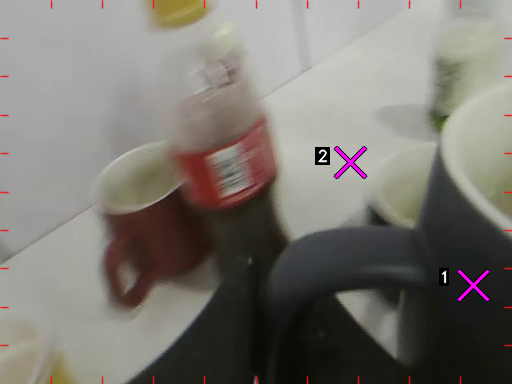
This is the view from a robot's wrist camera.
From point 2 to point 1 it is three hundred seventy-one millimetres.
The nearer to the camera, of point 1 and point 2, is point 1.
